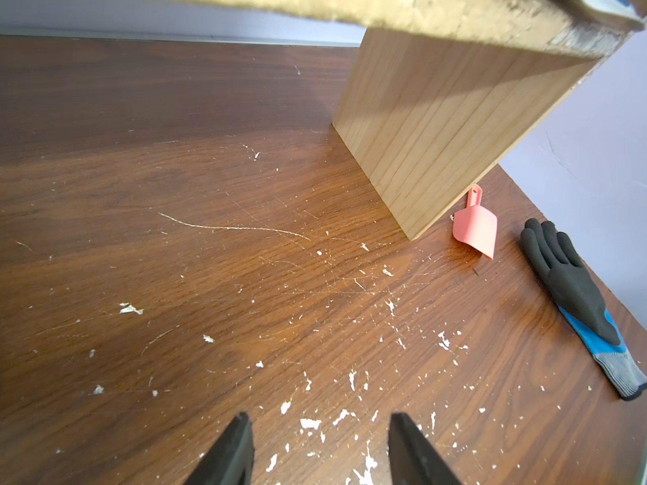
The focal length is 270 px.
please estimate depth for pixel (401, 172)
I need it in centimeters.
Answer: 32.3 cm
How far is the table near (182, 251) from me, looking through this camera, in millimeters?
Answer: 231 mm
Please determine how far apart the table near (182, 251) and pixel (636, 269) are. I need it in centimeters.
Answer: 67.6 cm
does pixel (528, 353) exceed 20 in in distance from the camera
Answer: No
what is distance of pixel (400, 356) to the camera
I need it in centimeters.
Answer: 25.5 cm
